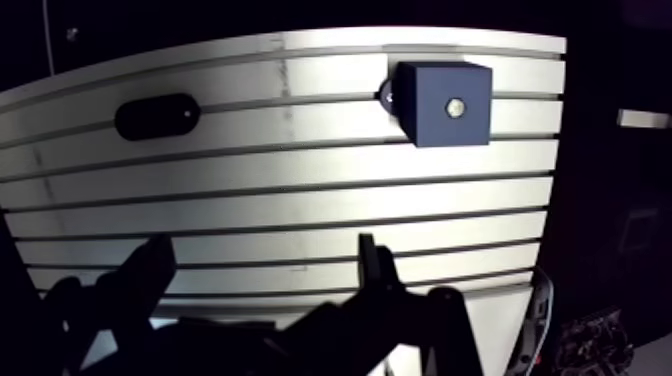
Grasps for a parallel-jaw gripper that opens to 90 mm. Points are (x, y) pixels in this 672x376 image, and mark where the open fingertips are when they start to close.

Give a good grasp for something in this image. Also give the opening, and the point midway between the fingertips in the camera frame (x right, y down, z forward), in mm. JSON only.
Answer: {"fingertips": [[153, 88], [160, 144]], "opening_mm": 65, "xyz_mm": [-194, -90, 386]}

